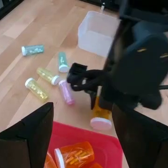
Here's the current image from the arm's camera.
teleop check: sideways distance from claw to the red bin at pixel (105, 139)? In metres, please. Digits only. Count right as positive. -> +0.060
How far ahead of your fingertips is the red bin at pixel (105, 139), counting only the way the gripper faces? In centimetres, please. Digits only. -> 14.0
